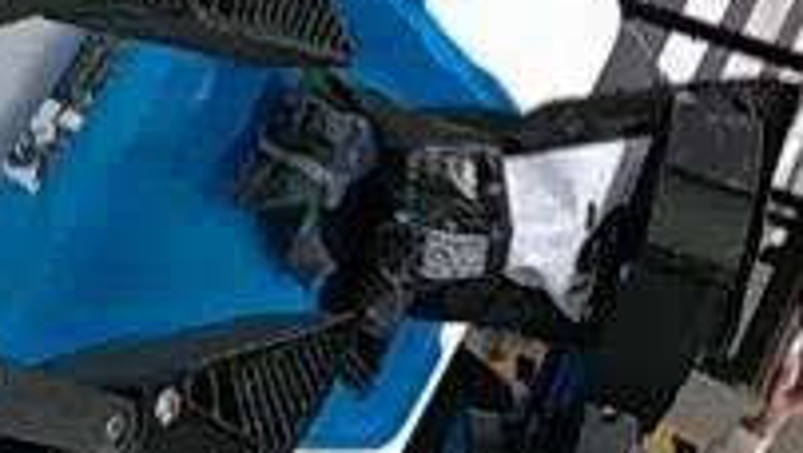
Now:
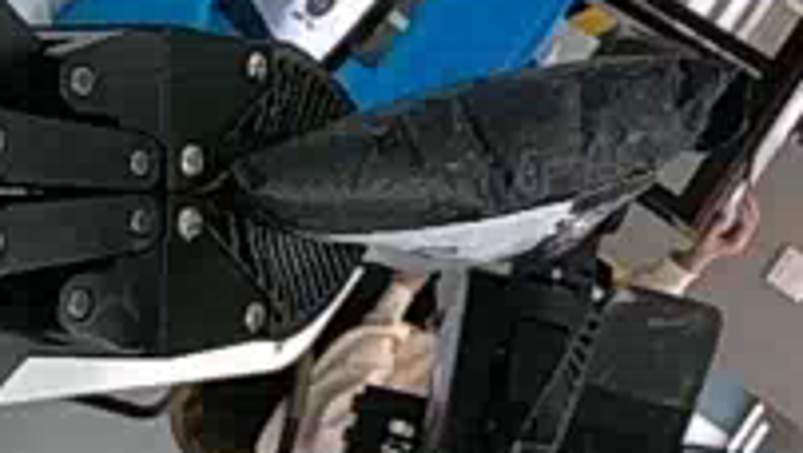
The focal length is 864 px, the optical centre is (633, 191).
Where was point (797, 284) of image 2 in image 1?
out of view
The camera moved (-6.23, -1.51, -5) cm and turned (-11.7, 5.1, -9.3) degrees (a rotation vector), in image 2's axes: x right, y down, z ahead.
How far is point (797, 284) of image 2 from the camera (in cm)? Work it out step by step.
Same point in image 1: out of view, so can't triangulate
Estimated depth ≈ 259.7 cm
